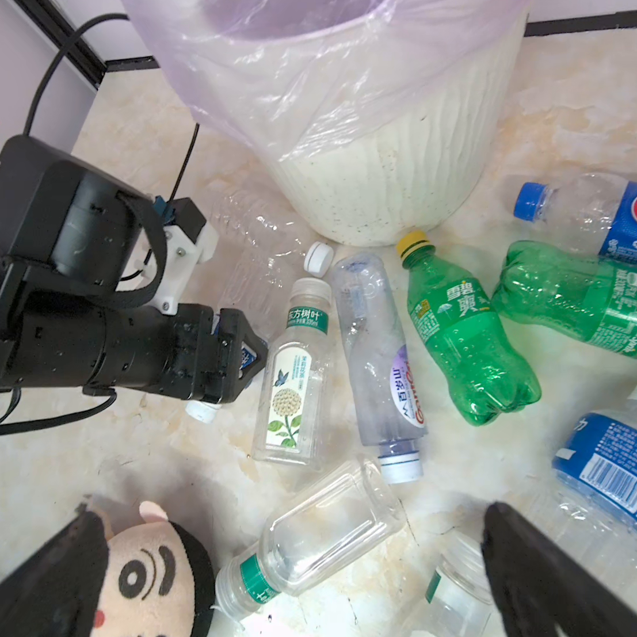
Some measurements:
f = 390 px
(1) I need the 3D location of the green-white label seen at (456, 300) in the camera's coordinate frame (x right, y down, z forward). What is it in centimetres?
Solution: (12.9, -0.4, 30.4)
